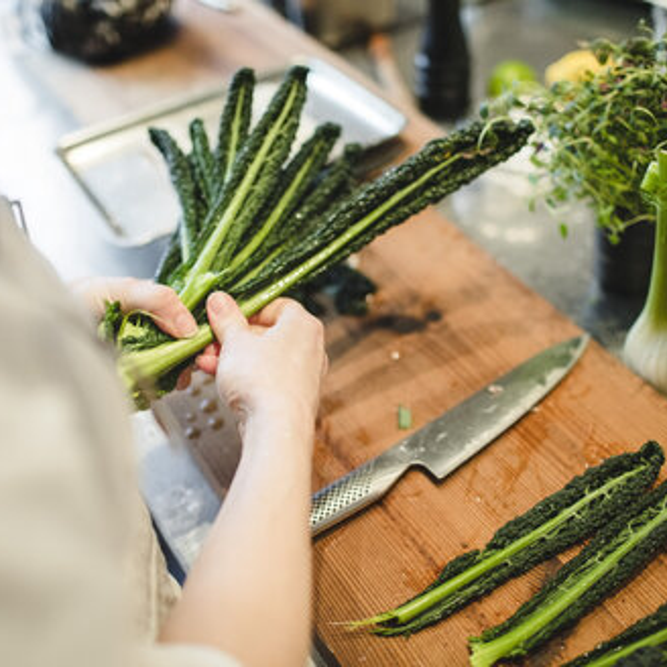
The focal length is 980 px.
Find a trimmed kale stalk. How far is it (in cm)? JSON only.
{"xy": [314, 240], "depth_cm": 73.1}
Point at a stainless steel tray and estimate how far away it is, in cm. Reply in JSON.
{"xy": [143, 165], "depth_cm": 95.4}
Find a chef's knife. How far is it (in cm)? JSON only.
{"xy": [450, 434], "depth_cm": 70.3}
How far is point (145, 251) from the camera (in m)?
0.90
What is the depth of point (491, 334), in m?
0.78
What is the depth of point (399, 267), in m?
0.85
